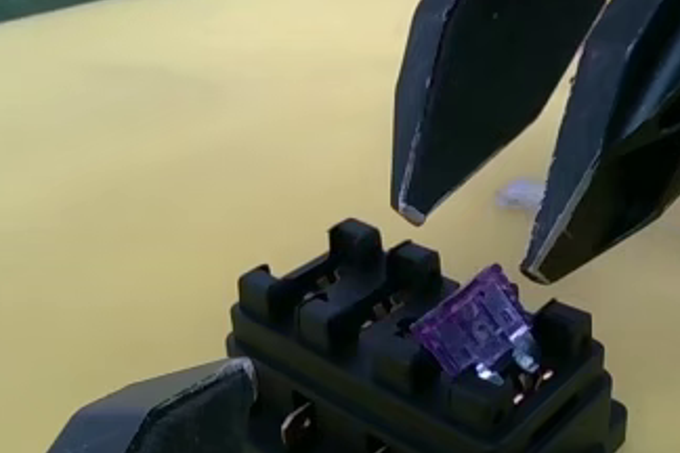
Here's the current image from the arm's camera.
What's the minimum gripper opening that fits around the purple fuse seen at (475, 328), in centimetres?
1.7

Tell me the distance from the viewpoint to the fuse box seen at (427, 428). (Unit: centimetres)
12.9

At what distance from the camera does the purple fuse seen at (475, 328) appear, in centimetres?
13.1

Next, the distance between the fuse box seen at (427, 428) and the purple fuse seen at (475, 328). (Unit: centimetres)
1.8

